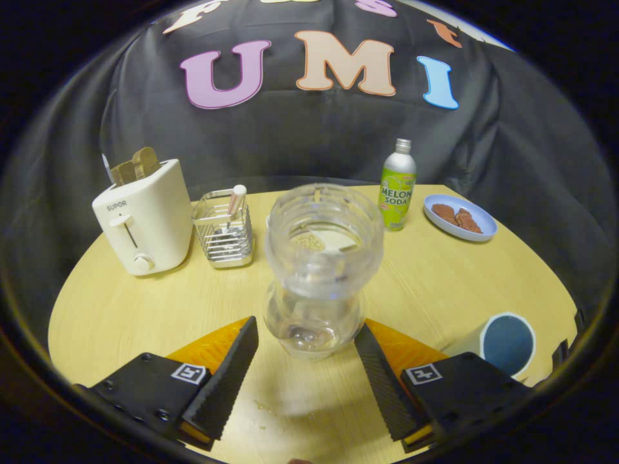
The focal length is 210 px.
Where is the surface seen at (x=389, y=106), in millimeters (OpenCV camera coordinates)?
(267, -497, 563)

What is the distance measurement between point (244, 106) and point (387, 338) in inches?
28.29

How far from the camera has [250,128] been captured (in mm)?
574

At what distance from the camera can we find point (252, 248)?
0.323m

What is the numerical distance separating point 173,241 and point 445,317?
41.0 centimetres

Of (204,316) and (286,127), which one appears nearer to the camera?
(204,316)

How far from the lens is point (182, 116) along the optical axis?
1.628 ft

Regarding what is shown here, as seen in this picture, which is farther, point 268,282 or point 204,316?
point 268,282

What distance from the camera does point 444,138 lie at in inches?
24.62

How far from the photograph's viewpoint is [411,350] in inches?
3.47

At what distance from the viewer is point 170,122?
0.493m

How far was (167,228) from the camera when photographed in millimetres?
261

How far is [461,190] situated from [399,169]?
0.698 metres

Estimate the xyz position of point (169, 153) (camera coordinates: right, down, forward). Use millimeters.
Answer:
(-479, -314, 561)

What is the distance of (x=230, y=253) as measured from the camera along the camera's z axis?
0.299m

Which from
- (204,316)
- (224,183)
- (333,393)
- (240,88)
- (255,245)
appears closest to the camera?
(333,393)

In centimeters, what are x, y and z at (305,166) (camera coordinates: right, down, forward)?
(-1.5, -24.9, 67.0)

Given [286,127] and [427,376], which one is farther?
[286,127]

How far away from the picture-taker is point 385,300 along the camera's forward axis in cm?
25.1

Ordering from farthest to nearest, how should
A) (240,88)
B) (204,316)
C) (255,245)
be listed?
1. (240,88)
2. (255,245)
3. (204,316)

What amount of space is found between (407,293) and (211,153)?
694mm

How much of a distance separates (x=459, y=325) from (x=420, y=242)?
7.94 inches

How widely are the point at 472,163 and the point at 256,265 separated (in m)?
0.964
